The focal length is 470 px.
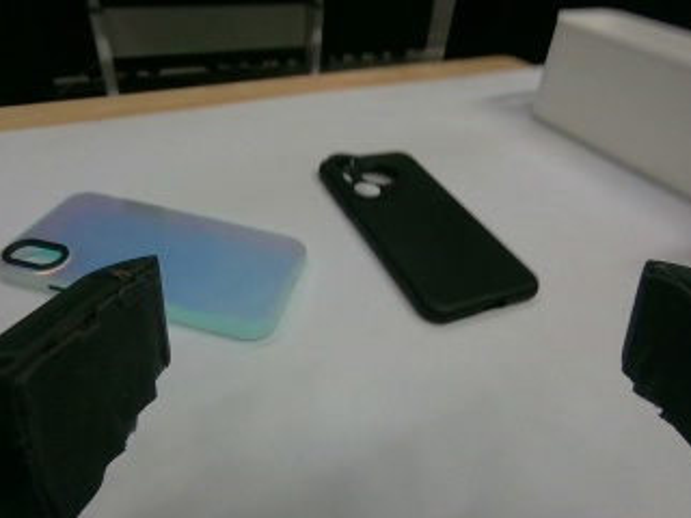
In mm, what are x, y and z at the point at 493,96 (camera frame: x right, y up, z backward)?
(164, 181, -517)

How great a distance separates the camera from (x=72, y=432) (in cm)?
6.4

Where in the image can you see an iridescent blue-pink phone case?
[163, 262]

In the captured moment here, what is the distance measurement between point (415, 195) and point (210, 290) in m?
0.154

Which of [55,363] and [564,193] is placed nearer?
[55,363]

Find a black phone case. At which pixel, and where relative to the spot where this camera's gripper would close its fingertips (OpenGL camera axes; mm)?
(424,234), offset (37, 23, -171)

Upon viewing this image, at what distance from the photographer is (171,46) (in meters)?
1.602

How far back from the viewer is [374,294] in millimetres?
253

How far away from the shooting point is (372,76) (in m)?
0.581

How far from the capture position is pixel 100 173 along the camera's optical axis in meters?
0.316

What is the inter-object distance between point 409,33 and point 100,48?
1.561 m

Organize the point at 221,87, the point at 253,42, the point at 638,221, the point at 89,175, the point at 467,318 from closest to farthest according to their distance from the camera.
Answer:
1. the point at 467,318
2. the point at 89,175
3. the point at 638,221
4. the point at 221,87
5. the point at 253,42

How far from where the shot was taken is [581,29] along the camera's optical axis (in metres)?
0.404

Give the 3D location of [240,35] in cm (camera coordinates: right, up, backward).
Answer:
(-37.6, 80.4, -168.7)

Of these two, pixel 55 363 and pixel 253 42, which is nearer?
pixel 55 363

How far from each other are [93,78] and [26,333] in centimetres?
202.0

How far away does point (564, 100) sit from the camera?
441mm

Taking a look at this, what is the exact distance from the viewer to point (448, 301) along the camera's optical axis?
0.242 meters

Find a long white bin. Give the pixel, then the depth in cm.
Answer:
(681, 102), 35.8 cm
